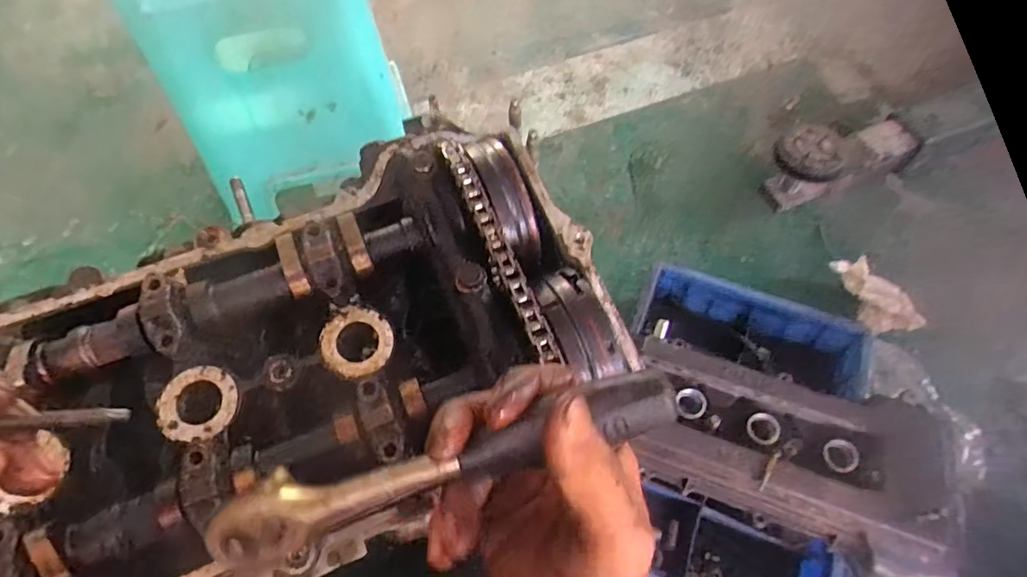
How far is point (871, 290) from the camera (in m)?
0.837
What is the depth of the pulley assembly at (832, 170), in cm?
91.0
